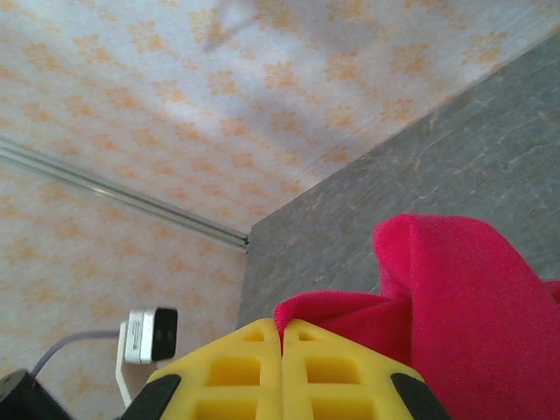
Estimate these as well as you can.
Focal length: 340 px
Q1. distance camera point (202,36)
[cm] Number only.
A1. 47.6

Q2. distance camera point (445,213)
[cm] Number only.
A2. 44.8

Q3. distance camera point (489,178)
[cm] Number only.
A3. 41.6

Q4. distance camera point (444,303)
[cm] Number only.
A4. 13.6

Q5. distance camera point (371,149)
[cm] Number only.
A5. 62.6

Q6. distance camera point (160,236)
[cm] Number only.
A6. 85.0

